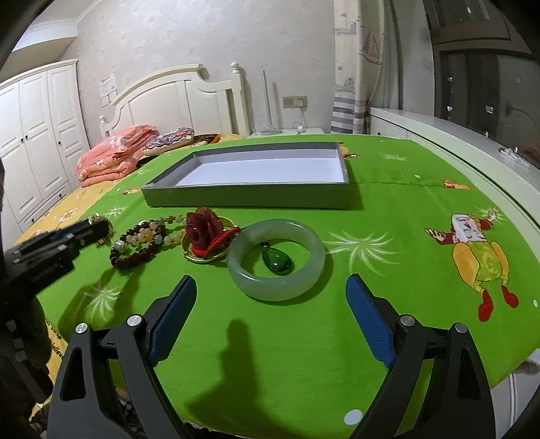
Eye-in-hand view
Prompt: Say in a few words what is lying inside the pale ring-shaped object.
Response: a small dark green pendant

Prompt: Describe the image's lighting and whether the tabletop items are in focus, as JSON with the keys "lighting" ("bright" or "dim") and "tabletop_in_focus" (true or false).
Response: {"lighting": "bright", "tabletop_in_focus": true}

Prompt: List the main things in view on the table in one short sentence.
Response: On the table are a shallow grey tray, a pale green bangle, a green pendant, a beaded bracelet and a dark red item with a gold-coloured ring, all on a green printed cloth.

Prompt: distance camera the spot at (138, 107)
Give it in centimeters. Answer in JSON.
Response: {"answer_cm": 132.4}

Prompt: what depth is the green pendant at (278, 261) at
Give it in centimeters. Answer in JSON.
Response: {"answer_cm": 16.4}

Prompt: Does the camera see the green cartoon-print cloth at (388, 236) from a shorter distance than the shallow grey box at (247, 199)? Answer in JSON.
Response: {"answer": true}

